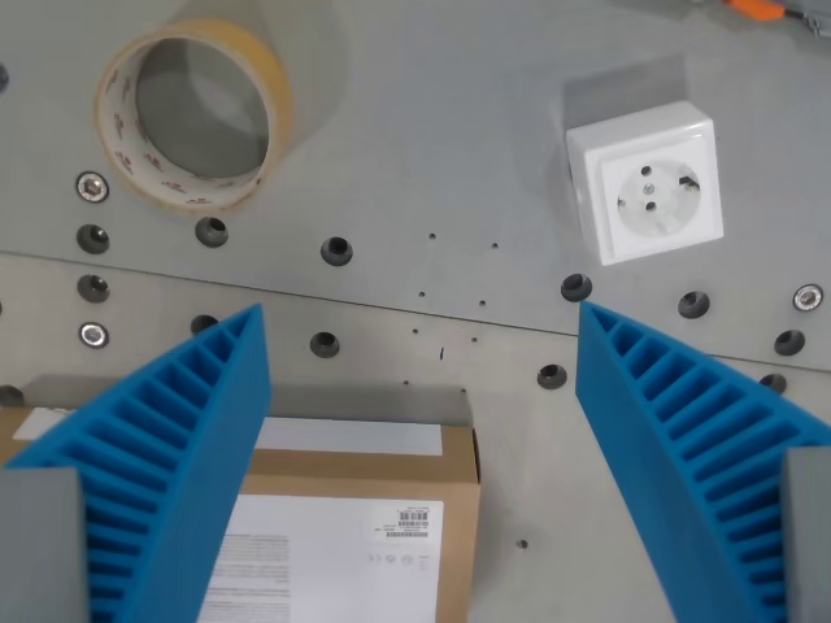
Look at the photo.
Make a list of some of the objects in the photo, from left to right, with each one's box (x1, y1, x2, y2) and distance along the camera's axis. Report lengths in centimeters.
1. cardboard box: [0, 409, 480, 623]; 45.3 cm
2. yellow tape roll: [95, 18, 293, 214]; 39.1 cm
3. white power socket: [566, 101, 723, 265]; 39.7 cm

